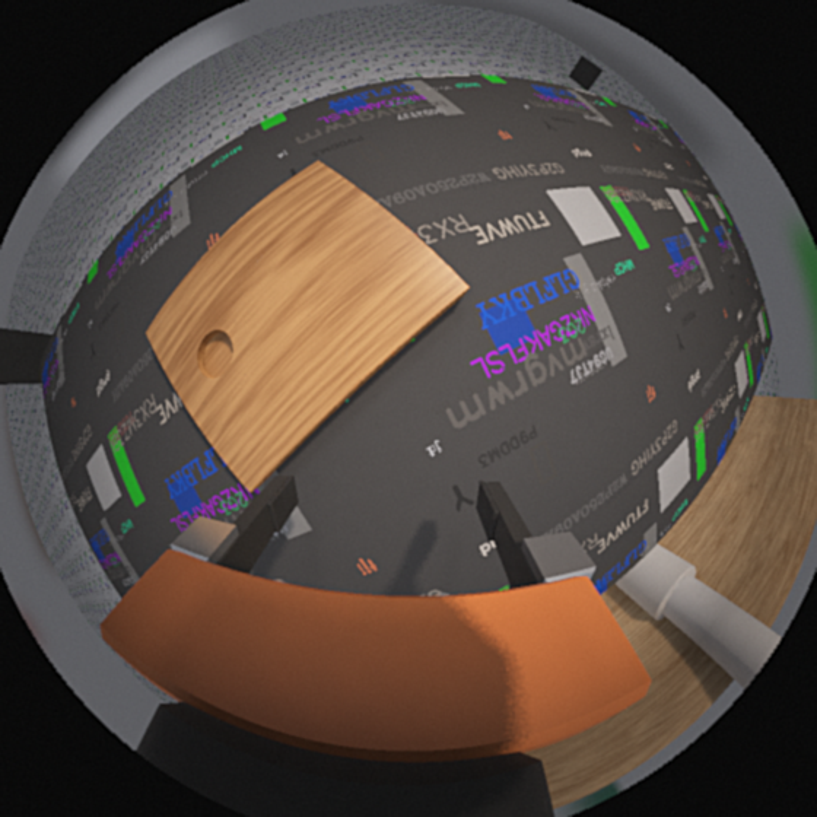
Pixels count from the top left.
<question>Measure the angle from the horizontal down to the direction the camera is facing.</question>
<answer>85 degrees.</answer>
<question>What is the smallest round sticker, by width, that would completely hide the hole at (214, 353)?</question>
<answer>0.030 metres.</answer>
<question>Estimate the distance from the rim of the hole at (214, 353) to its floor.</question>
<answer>0.008 metres.</answer>
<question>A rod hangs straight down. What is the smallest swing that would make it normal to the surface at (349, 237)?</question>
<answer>0 degrees.</answer>
